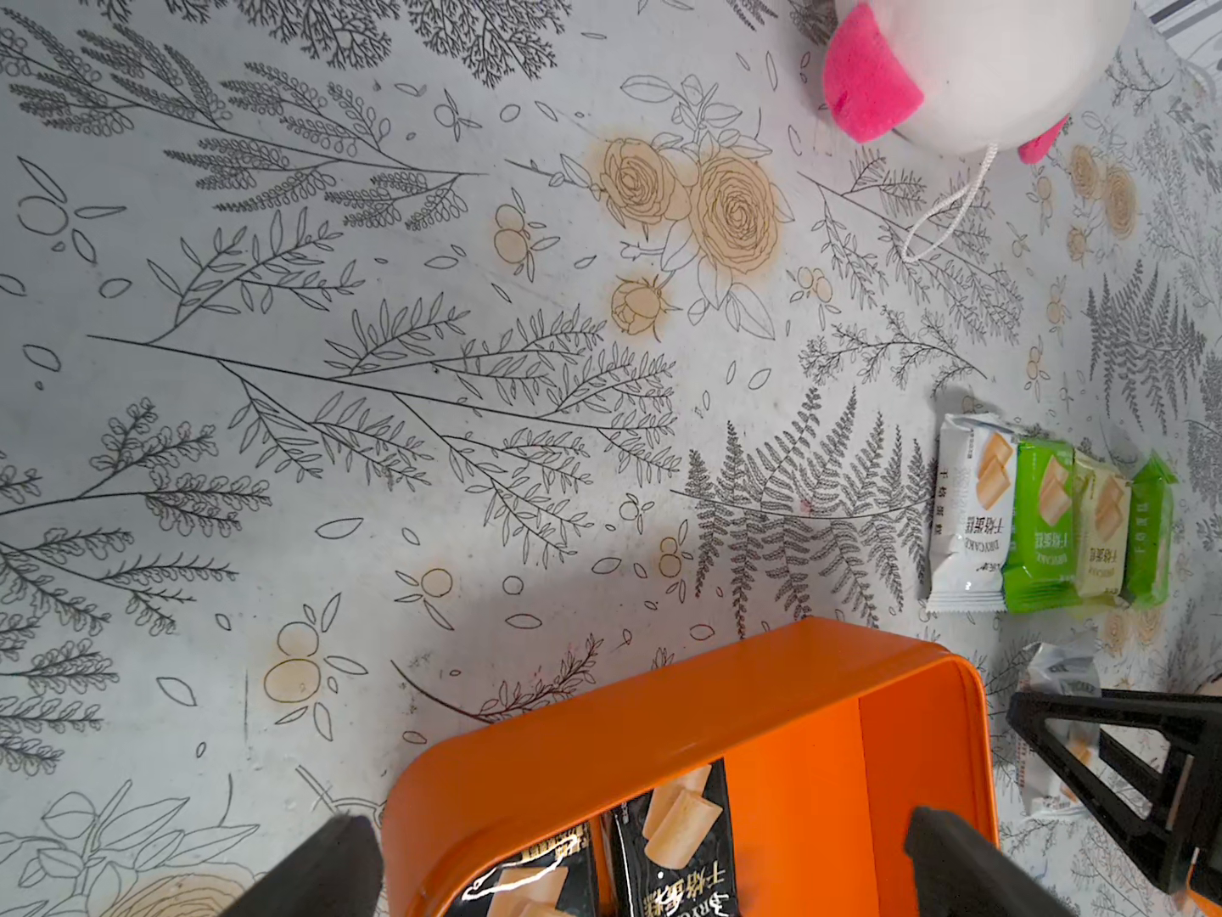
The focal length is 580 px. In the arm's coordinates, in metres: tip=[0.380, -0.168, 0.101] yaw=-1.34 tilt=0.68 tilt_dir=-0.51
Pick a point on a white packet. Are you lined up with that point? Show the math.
White packet: pixel (969, 546)
Going straight down, the gripper lands at: (491, 694)
Gap right in the image ~ 0.210 m
Gap up in the image ~ 0.037 m
Image right, in the arm's axes = (cos(yaw), sin(yaw)) = (cos(-1.34), sin(-1.34)) = (0.229, -0.973)
Image up, in the arm's axes = (-sin(yaw), cos(yaw)) = (0.973, 0.229)
Move = gap right * image right + gap up * image up = 0.210 * (0.229, -0.973) + 0.037 * (0.973, 0.229) = (0.084, -0.196) m
Goal = tip + move = (0.380, -0.168) + (0.084, -0.196) = (0.464, -0.364) m
Distance to move = sqrt(0.084**2 + (-0.196)**2) = 0.213 m
Lined up (within 0.02 m)? 0.213 >= 0.02, so no
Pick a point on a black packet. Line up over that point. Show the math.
Black packet: pixel (681, 903)
Going straight down, the gripper lands at: (491, 694)
Gap right in the image ~ 0.054 m
Gap up in the image ~ -0.064 m
Image right, in the arm's axes = (cos(yaw), sin(yaw)) = (cos(-1.34), sin(-1.34)) = (0.229, -0.973)
Image up, in the arm's axes = (-sin(yaw), cos(yaw)) = (0.973, 0.229)
Move = gap right * image right + gap up * image up = 0.054 * (0.229, -0.973) + (-0.064) * (0.973, 0.229) = (-0.050, -0.067) m
Goal = tip + move = (0.380, -0.168) + (-0.050, -0.067) = (0.330, -0.235) m
Distance to move = sqrt((-0.050)**2 + (-0.067)**2) = 0.084 m
Already lined up (within 0.02 m)? 0.084 >= 0.02, so no
